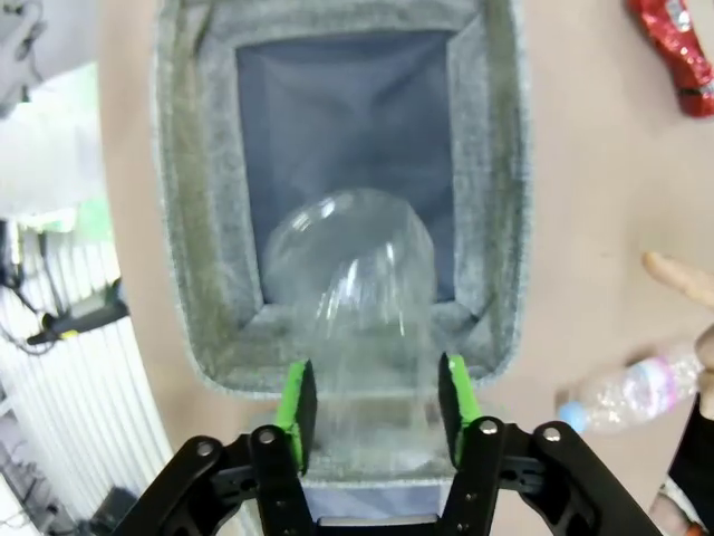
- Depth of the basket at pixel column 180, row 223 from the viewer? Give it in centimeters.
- 25.1 centimeters
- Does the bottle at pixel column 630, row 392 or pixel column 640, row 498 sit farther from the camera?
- pixel column 640, row 498
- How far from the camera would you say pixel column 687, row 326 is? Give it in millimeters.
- 316 millimeters
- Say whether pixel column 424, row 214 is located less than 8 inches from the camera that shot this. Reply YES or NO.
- NO
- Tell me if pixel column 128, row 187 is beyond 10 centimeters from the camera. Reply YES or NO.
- YES
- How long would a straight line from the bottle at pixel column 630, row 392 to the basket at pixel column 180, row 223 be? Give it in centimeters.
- 40.3 centimeters
